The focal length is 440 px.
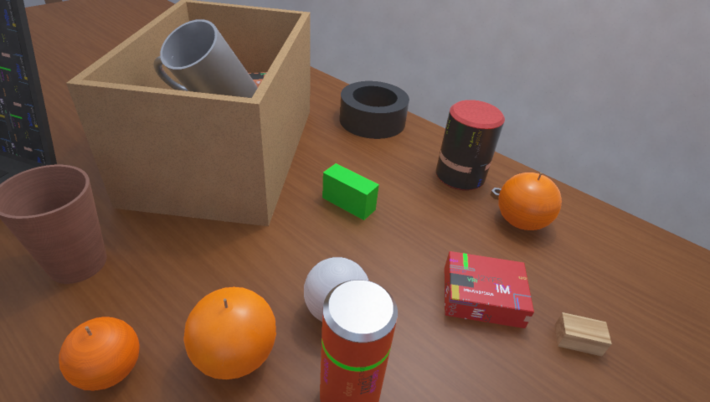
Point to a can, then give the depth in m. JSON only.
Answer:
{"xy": [469, 144], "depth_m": 0.586}

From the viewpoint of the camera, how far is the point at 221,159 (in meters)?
0.495

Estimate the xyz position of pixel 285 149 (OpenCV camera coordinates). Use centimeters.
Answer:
(-9.5, -7.1, 60.8)

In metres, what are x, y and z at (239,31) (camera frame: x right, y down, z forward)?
(-0.181, -0.267, 0.694)

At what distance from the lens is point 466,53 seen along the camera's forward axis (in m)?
0.893

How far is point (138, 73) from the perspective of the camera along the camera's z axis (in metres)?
0.564

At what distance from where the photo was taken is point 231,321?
364mm

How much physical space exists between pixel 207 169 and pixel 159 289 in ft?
0.461

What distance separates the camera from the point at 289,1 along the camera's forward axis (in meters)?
1.163

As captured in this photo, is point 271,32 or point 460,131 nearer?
point 460,131

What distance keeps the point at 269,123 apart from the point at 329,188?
0.130 m

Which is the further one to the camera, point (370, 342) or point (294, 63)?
point (294, 63)

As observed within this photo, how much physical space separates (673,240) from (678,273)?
0.064 meters

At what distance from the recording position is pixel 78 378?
0.354 m

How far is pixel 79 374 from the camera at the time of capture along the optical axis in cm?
35.3

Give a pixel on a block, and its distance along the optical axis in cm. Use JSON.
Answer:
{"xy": [582, 334], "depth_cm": 43.7}

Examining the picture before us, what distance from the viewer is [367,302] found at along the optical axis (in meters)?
0.311

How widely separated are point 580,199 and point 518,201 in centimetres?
15.9

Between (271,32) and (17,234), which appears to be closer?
(17,234)
